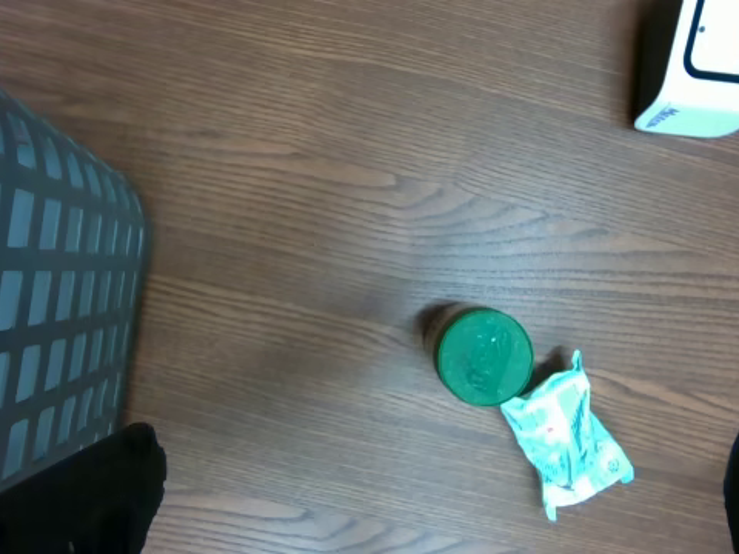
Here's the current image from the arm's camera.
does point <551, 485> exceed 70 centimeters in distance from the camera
No.
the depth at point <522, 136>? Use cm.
About 41.4 centimeters.
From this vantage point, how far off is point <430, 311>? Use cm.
I'd estimate 41.4 centimeters.
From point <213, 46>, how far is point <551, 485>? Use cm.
It's about 44.7 centimeters.
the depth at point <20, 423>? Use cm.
Point <20, 423> sits about 25.1 centimeters away.
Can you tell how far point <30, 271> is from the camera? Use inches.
Estimated at 9.4 inches.
